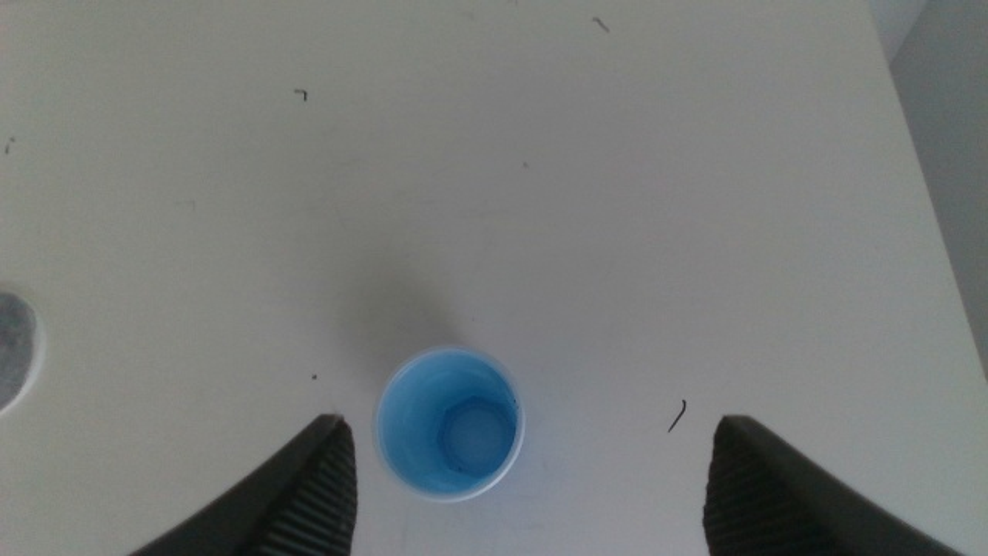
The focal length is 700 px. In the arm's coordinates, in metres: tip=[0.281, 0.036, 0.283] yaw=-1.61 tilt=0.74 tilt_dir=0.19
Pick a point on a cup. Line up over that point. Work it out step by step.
Cup: pixel (450, 425)
Spot straight below the gripper: (610, 520)
Gap right in the picture ≈ -0.086 m
Gap up in the picture ≈ 0.049 m
Picture right, in the arm's axes = (cos(yaw), sin(yaw)) = (cos(-1.61), sin(-1.61)) = (-0.039, -0.999)
Picture up, in the arm's axes = (-sin(yaw), cos(yaw)) = (0.999, -0.039)
Move = gap right × picture right + gap up × picture up = -0.086 × (-0.039, -0.999) + 0.049 × (0.999, -0.039) = (0.052, 0.084) m
Target = tip + move = (0.281, 0.036) + (0.052, 0.084) = (0.333, 0.120) m
Distance to move = √(0.052² + 0.084²) = 0.099 m
Lined up to begin with (within 0.02 m)? 0.099 ≥ 0.02, so no
